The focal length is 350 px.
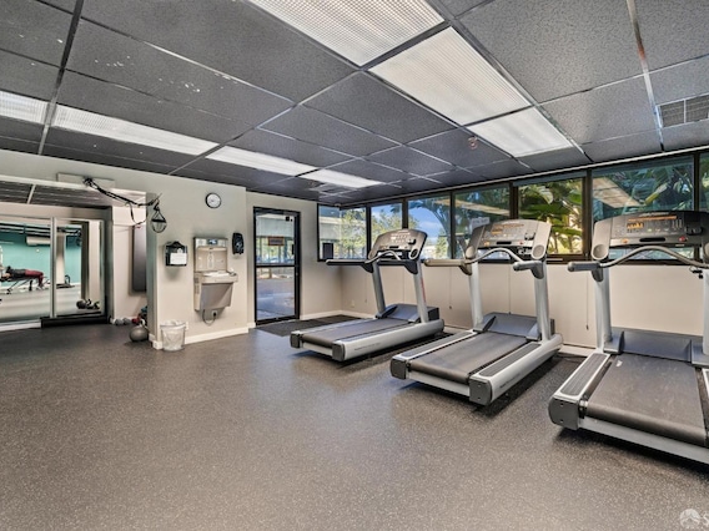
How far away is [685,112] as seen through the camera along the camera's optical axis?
9.66ft

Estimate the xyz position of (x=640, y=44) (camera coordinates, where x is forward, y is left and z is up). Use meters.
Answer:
(2.01, -1.67, 1.29)

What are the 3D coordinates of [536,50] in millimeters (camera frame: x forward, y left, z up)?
(2109, -1104, 1306)

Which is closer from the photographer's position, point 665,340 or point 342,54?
point 342,54

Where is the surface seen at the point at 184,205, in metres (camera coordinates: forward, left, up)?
(5.47, 2.59, 0.92)

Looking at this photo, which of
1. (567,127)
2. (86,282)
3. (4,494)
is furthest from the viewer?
(86,282)

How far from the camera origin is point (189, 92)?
2.71 meters

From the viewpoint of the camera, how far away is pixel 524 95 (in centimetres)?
272

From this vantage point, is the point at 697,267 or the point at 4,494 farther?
the point at 697,267

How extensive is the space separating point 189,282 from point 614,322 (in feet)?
19.8

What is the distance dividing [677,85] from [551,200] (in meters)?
2.78

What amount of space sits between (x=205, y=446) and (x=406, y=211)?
549 centimetres

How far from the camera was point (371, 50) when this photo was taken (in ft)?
7.12

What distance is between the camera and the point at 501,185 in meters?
5.64

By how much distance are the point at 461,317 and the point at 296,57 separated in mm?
4903

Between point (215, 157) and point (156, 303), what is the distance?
236cm

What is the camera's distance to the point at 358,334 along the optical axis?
4766mm

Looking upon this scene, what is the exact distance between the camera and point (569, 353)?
4.78m

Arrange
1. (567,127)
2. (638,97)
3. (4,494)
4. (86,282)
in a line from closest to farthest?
1. (4,494)
2. (638,97)
3. (567,127)
4. (86,282)

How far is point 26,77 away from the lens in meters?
2.49

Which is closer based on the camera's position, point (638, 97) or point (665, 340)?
point (638, 97)

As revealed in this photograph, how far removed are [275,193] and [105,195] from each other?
2731 mm

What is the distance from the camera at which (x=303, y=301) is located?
7.61 m
